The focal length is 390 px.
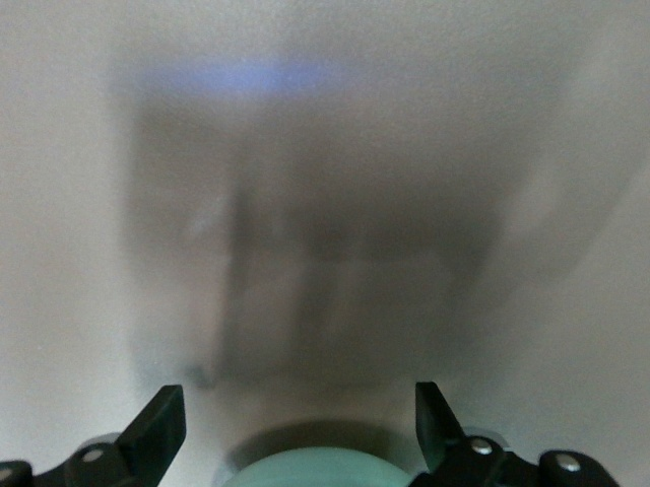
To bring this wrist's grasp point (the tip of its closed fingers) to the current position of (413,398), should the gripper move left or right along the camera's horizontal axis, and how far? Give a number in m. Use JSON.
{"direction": "right", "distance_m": 0.048}

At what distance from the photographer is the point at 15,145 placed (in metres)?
0.113

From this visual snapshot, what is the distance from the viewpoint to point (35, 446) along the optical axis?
0.184 meters

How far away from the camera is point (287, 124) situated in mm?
112

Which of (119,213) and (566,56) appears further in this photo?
(119,213)

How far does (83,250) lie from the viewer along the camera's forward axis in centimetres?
13.1

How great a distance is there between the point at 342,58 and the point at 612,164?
0.088 meters

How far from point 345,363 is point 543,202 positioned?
0.308ft

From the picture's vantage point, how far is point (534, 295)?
144 mm

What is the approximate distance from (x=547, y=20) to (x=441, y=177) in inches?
1.86

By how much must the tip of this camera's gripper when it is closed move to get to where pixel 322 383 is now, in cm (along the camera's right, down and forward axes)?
(0.9, -0.2, 0.1)

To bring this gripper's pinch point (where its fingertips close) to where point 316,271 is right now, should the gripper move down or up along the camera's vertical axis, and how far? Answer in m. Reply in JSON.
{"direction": "up", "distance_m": 0.051}

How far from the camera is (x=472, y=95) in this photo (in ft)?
0.356

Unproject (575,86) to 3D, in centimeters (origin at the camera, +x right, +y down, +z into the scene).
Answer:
(6.9, -4.4, 10.8)

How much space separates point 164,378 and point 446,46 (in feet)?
0.519

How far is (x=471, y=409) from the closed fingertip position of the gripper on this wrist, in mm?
78

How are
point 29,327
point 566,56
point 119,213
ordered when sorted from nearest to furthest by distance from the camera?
point 566,56, point 119,213, point 29,327

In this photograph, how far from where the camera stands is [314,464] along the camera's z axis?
162 mm

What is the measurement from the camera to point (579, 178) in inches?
4.76

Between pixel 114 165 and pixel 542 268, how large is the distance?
0.475 ft

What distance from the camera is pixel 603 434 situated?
18.6 cm

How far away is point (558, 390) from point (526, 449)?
4.4 cm

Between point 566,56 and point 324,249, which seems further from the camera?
point 324,249

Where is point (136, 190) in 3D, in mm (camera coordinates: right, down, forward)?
(-59, -17, 121)

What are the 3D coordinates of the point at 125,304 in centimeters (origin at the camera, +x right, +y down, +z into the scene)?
(-7.4, 2.2, 14.3)

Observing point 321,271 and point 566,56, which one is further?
point 321,271

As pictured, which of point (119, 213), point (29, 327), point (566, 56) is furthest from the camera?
point (29, 327)
